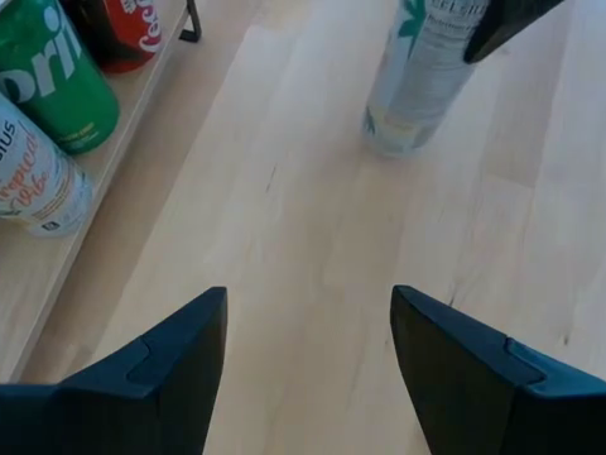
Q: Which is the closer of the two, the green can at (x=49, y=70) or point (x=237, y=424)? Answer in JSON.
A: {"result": "green can at (x=49, y=70)"}
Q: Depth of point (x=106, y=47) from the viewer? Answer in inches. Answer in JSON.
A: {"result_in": 10.7}
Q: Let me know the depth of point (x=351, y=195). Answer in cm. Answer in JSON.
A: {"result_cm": 34.2}
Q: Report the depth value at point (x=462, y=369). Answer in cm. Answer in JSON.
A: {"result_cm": 7.4}
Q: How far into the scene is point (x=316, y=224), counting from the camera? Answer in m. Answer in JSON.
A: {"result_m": 0.333}
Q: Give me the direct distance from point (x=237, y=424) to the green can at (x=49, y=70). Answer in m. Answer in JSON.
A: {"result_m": 0.255}
